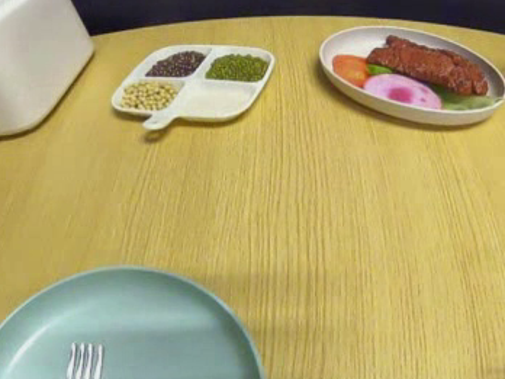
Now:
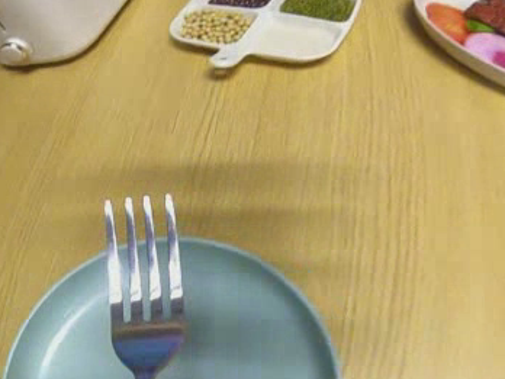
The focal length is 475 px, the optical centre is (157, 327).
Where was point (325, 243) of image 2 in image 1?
[245, 268]
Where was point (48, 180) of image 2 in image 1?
[5, 234]
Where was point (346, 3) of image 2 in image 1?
[261, 65]
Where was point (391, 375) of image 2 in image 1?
[313, 370]
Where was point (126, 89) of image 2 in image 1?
[73, 155]
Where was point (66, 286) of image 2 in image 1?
[19, 315]
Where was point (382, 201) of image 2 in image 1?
[292, 228]
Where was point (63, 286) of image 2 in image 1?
[17, 315]
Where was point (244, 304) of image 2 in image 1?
[176, 323]
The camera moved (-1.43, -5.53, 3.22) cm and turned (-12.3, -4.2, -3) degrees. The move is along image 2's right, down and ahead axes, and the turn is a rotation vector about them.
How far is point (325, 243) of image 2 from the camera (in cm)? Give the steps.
In image 1: (245, 268)
Lens distortion: too large to triangulate
Estimated depth ~ 28.0 cm
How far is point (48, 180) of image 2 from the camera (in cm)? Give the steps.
In image 1: (5, 234)
Lens distortion: too large to triangulate
Estimated depth ~ 36.3 cm
